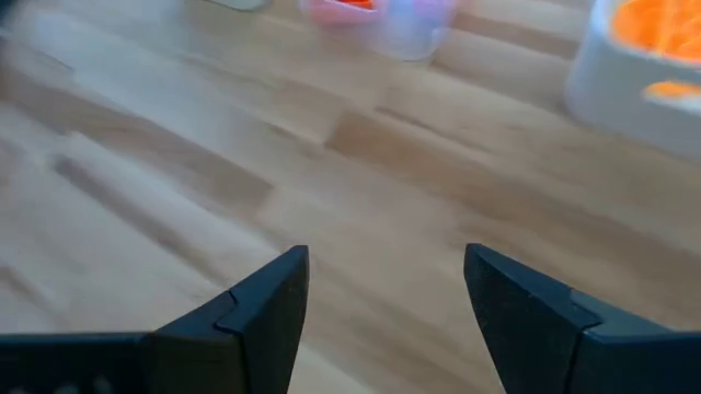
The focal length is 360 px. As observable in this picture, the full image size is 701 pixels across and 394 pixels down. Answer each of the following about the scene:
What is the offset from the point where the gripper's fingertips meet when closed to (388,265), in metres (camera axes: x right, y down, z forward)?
(0.012, 0.028, 0.135)

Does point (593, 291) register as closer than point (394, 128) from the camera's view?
Yes

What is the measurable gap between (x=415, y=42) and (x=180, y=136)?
0.729ft

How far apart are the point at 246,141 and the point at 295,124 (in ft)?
0.146

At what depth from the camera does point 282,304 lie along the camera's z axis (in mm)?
78

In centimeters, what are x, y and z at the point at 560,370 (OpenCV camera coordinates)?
(3.7, 3.1, 6.4)

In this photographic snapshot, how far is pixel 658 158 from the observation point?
22.7cm

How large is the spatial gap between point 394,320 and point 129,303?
0.210 metres

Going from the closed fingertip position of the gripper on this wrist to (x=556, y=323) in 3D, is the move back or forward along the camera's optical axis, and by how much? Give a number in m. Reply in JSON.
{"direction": "back", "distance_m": 0.045}

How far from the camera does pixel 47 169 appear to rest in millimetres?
341

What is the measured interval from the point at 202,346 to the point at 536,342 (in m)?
0.062

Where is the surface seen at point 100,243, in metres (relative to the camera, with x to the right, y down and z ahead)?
(-0.220, 0.039, 0.301)

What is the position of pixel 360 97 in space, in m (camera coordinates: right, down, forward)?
(0.004, -0.082, 0.288)

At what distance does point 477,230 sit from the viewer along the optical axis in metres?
0.238

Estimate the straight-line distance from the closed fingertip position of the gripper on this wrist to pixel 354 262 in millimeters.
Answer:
143

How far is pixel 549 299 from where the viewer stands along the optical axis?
2.71 inches

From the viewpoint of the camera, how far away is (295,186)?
0.277m

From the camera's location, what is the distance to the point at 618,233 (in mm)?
219

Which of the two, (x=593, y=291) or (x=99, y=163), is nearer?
(x=593, y=291)

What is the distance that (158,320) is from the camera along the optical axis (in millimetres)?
268

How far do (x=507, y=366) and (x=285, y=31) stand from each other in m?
0.329

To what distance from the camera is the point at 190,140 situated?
1.026 feet

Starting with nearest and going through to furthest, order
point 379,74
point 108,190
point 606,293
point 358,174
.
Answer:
1. point 606,293
2. point 358,174
3. point 379,74
4. point 108,190

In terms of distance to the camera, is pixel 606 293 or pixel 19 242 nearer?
pixel 606 293

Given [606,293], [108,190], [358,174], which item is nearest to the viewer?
[606,293]

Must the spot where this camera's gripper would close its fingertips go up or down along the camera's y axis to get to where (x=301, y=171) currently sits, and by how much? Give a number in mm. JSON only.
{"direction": "up", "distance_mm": 40}

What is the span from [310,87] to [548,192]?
202mm
